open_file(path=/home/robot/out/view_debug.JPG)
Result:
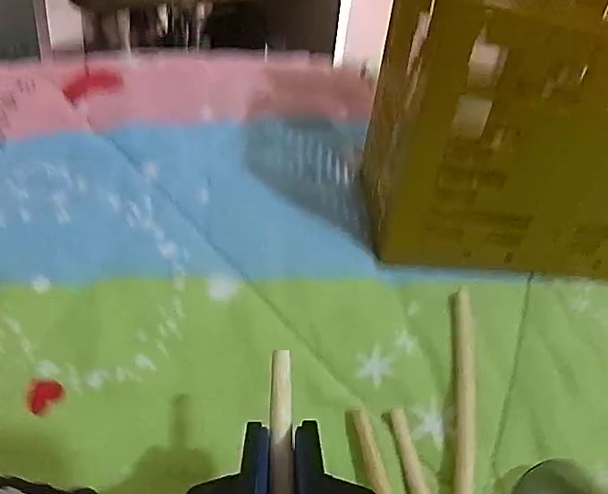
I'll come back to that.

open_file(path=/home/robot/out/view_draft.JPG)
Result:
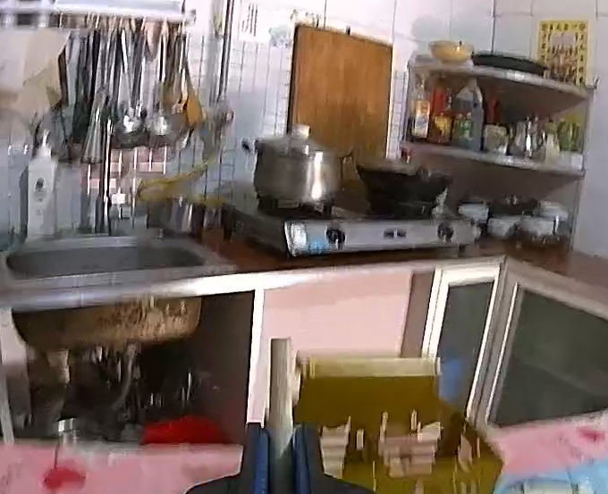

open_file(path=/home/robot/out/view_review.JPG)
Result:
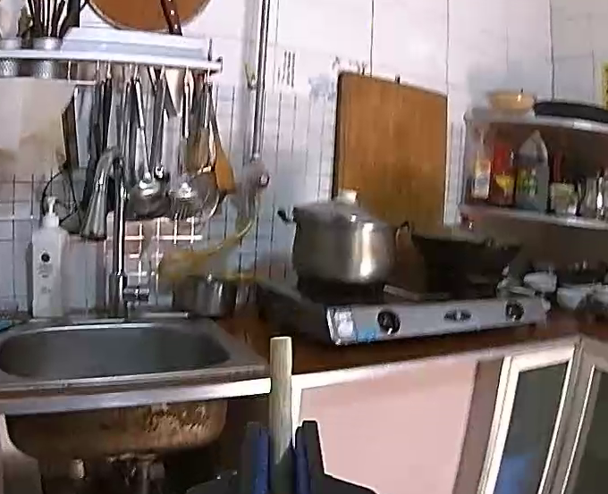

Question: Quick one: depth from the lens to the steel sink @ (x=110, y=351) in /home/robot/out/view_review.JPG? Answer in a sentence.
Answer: The steel sink @ (x=110, y=351) in /home/robot/out/view_review.JPG has a depth from the camera of 103.1 cm.

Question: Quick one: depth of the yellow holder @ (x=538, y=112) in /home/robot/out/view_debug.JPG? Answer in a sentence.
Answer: As far as I can tell, the yellow holder @ (x=538, y=112) in /home/robot/out/view_debug.JPG is 19.3 cm from the camera.

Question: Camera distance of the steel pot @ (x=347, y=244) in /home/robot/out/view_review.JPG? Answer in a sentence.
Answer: The camera sees the steel pot @ (x=347, y=244) in /home/robot/out/view_review.JPG at a depth of 122.2 cm.

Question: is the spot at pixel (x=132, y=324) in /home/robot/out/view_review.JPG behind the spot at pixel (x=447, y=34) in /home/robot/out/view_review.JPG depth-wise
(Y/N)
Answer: N

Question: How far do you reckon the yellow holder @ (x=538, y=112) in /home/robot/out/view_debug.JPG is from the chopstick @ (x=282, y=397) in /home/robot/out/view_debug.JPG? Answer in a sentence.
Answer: The vector from the yellow holder @ (x=538, y=112) in /home/robot/out/view_debug.JPG to the chopstick @ (x=282, y=397) in /home/robot/out/view_debug.JPG has a length of 14.5 cm.

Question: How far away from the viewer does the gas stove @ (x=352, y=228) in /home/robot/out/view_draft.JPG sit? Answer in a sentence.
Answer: Seen from the camera, the gas stove @ (x=352, y=228) in /home/robot/out/view_draft.JPG lies at a depth of 143.7 cm.

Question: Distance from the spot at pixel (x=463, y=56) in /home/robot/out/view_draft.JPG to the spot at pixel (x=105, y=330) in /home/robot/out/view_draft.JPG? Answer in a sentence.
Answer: The segment joining the spot at pixel (x=105, y=330) in /home/robot/out/view_draft.JPG and the spot at pixel (x=463, y=56) in /home/robot/out/view_draft.JPG has a length of 165.0 cm.

